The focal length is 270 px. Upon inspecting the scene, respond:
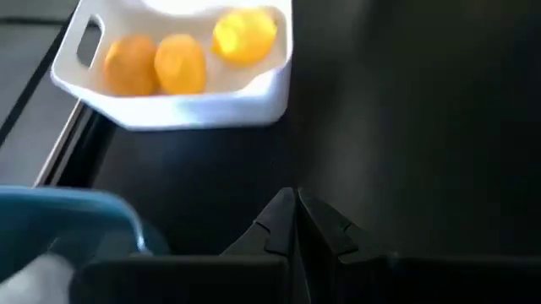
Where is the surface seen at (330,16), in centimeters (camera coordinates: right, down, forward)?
(7.0, -16.5, 32.7)

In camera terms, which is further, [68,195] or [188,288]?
[68,195]

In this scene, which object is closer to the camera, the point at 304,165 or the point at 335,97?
the point at 304,165

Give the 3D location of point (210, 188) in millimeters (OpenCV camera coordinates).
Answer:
(-56, 31, 246)

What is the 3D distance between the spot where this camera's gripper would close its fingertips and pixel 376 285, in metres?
0.068

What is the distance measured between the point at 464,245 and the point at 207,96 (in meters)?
0.233

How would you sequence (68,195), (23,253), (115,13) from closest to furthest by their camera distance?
(68,195) → (23,253) → (115,13)

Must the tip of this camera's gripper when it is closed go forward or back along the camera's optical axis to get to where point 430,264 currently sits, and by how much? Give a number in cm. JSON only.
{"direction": "back", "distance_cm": 7.5}

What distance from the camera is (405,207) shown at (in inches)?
8.85

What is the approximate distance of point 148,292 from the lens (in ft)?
0.116

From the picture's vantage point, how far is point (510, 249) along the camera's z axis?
0.673 feet

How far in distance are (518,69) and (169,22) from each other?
1.223 feet

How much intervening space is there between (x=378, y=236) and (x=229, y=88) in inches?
8.06

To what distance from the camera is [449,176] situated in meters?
0.232

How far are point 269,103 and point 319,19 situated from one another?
16.0 cm

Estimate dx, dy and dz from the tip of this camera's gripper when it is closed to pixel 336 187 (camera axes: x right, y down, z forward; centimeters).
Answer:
(4.6, 0.9, 12.7)

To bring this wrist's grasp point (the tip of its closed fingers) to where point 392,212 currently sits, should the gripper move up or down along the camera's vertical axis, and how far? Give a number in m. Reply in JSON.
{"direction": "down", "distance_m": 0.029}

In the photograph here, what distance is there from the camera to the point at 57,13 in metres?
1.810

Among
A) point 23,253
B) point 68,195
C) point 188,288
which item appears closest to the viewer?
point 188,288

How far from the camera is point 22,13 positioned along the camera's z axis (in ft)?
6.060

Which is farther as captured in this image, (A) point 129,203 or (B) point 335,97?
(B) point 335,97

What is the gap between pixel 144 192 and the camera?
0.823 ft

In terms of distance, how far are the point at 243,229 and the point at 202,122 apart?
10.7 centimetres

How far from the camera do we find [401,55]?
293mm

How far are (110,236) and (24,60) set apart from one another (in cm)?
202.7

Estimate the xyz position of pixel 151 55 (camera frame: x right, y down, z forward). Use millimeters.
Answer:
(-124, -102, 280)

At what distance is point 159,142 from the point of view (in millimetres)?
273
